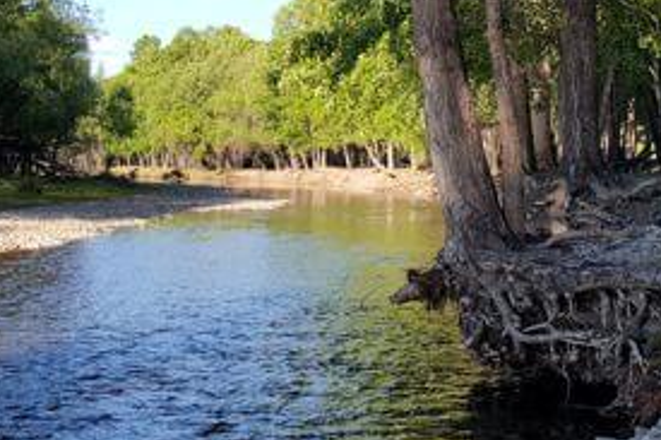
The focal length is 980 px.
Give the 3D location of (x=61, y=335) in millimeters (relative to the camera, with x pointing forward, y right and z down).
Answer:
(25130, -6607, 2791)

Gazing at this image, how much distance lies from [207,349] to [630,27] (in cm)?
1765

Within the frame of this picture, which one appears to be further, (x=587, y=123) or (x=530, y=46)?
(x=530, y=46)

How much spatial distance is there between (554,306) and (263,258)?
27115 mm

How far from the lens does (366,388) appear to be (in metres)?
18.8

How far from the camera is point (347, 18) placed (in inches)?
1423

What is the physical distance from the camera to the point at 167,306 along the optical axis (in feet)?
97.8

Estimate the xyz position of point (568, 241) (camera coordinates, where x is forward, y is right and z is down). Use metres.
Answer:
(20.35, 4.98, 0.45)

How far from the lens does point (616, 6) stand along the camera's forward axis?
103 feet

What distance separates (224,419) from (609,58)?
98.5 ft

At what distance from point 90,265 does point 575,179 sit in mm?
20903

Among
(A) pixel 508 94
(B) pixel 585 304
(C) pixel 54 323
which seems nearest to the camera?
(B) pixel 585 304

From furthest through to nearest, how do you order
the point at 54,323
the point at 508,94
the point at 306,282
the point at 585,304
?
the point at 306,282 > the point at 54,323 > the point at 508,94 > the point at 585,304

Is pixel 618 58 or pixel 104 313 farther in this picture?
pixel 618 58

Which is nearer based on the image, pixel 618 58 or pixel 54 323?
pixel 54 323

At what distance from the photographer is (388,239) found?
168 ft

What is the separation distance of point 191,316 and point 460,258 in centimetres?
1161

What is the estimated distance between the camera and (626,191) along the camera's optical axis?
27.0m

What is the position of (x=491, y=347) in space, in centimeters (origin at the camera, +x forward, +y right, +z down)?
(1839, 301, 235)

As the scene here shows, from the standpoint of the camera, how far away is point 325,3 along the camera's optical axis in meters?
43.0

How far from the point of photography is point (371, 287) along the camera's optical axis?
32.6 metres

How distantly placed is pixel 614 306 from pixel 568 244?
15.6 feet

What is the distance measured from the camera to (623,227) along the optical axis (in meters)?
22.2
